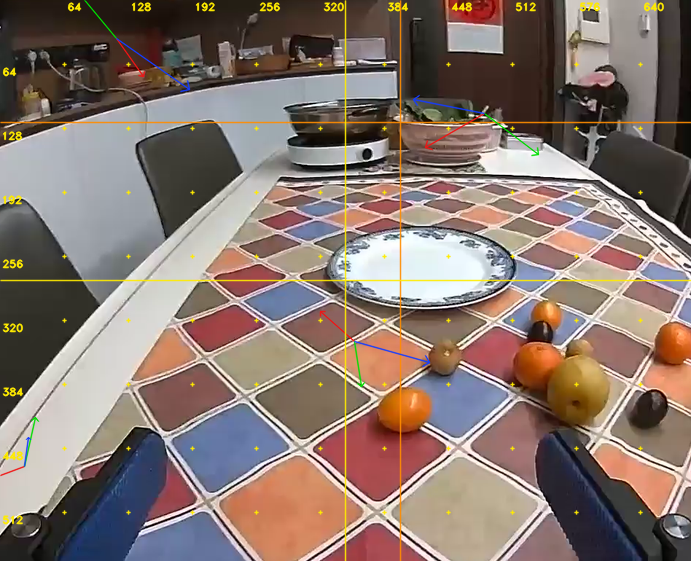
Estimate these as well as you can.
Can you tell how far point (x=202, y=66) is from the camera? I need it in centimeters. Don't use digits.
two hundred sixteen centimetres
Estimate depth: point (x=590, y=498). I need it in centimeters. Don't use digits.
seven centimetres
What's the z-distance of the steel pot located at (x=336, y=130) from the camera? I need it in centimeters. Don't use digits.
ninety-nine centimetres
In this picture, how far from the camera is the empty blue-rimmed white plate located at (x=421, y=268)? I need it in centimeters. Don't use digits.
fifty-three centimetres
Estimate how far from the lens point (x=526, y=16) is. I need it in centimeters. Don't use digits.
two hundred sixteen centimetres
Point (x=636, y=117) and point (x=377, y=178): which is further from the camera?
point (x=636, y=117)
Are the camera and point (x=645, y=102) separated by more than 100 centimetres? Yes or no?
yes
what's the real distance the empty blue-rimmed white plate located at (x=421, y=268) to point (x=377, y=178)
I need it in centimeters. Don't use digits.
forty-five centimetres
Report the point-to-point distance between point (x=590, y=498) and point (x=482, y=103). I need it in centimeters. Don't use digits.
two hundred seventy-one centimetres
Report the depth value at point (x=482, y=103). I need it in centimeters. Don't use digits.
two hundred forty-four centimetres
